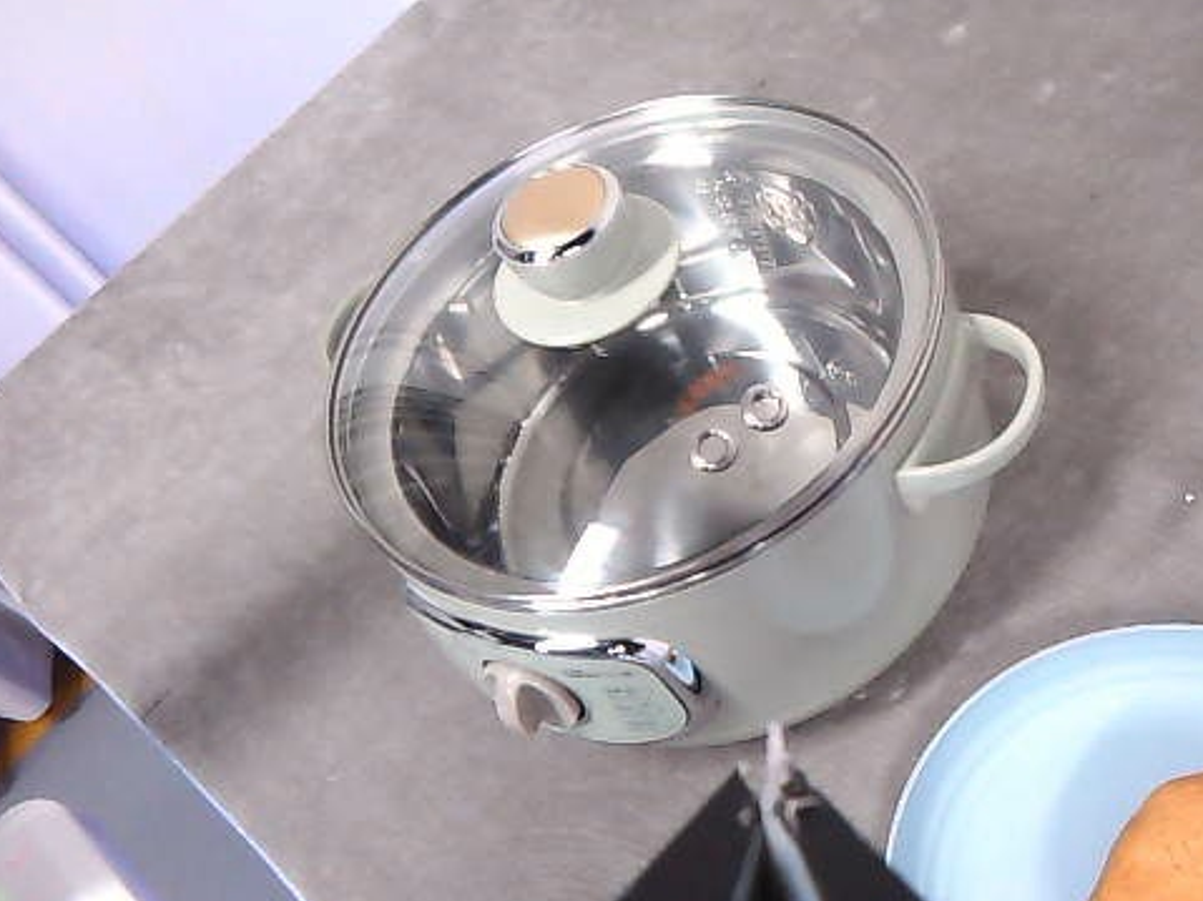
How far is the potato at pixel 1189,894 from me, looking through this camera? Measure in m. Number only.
0.341
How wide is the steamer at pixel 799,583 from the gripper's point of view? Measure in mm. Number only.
228
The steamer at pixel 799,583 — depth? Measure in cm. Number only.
37.6
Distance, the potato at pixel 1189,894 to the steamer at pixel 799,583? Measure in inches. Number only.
6.0
